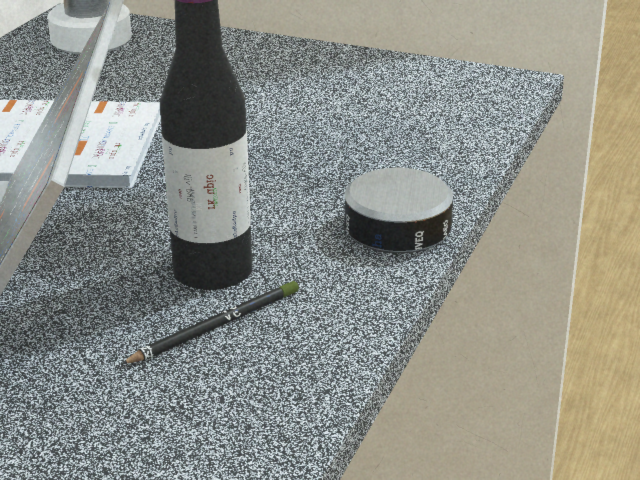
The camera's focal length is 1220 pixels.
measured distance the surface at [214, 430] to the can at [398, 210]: 25.2 centimetres
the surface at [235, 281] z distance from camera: 89.9 centimetres
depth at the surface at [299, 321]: 85.9 centimetres
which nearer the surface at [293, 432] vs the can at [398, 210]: the surface at [293, 432]
